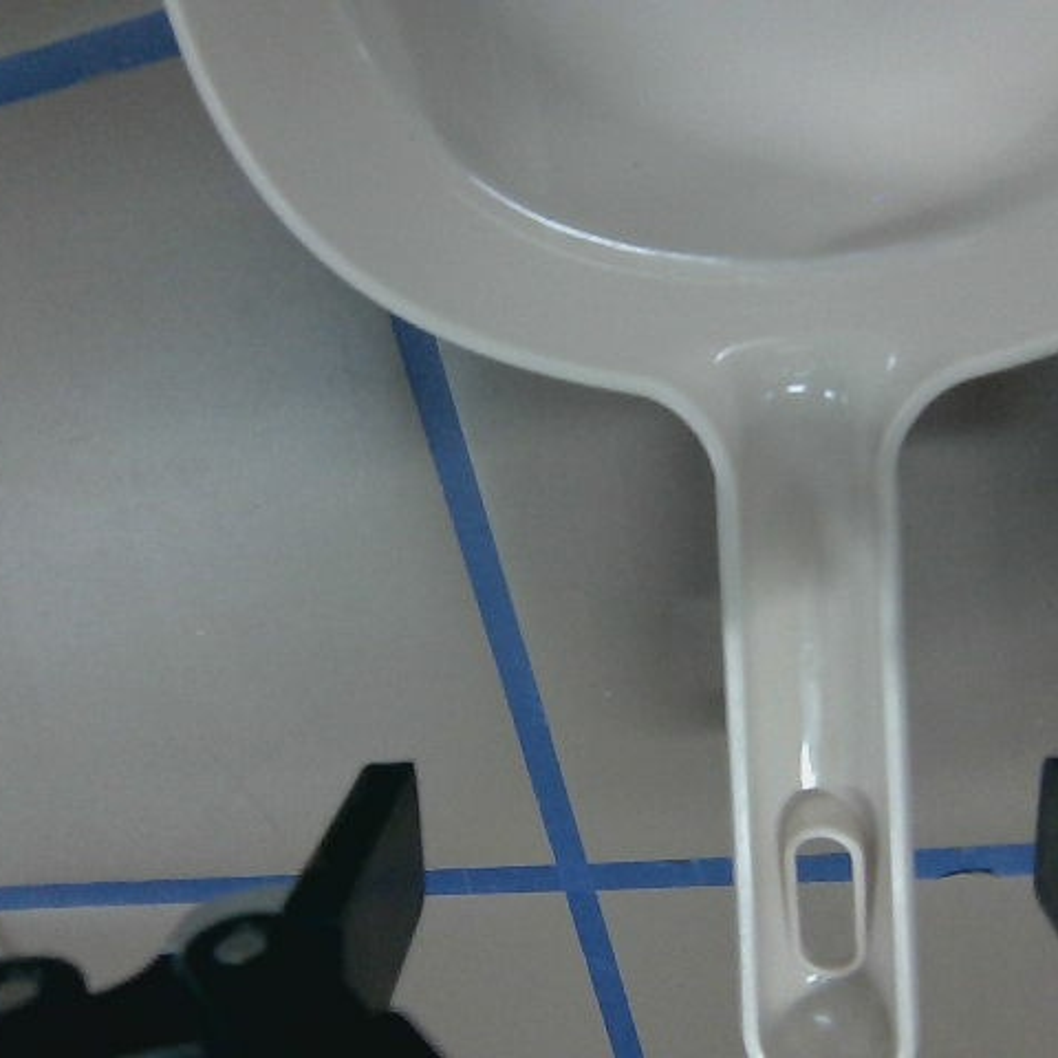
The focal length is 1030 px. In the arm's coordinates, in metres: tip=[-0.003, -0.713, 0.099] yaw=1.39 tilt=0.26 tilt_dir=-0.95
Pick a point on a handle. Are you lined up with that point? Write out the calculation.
Handle: at (810, 430)
Going straight down, the gripper lands at: (750, 681)
Gap right in the picture ≈ 0.007 m
Gap up in the picture ≈ 0.041 m
Picture right, in the arm's axes = (cos(yaw), sin(yaw)) = (cos(1.39), sin(1.39)) = (0.180, 0.984)
Picture up, in the arm's axes = (-sin(yaw), cos(yaw)) = (-0.984, 0.180)
Move = gap right × picture right + gap up × picture up = 0.007 × (0.180, 0.984) + 0.041 × (-0.984, 0.180) = (-0.039, 0.014) m
New position = tip + move = (-0.003, -0.713) + (-0.039, 0.014) = (-0.042, -0.699) m
Length of the move = √((-0.039)² + 0.014²) = 0.041 m
Lined up (within 0.02 m)? 0.041 ≥ 0.02, so no
